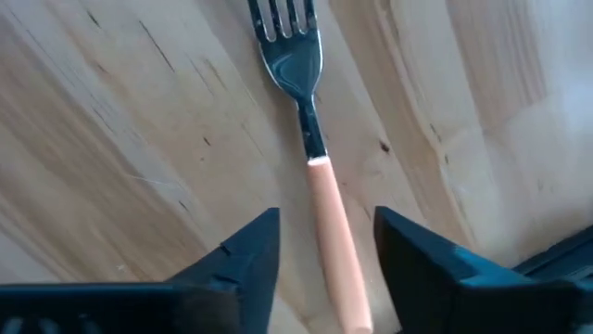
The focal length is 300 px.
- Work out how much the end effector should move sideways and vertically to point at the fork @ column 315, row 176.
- left: 0.4 cm / up: 0.2 cm
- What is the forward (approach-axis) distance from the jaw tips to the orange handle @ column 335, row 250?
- 3.4 cm
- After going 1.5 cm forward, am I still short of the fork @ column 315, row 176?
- yes
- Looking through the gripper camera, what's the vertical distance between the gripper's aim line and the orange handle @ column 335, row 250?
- down: 3.8 cm
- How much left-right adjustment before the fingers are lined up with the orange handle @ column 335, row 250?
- right: 0.7 cm
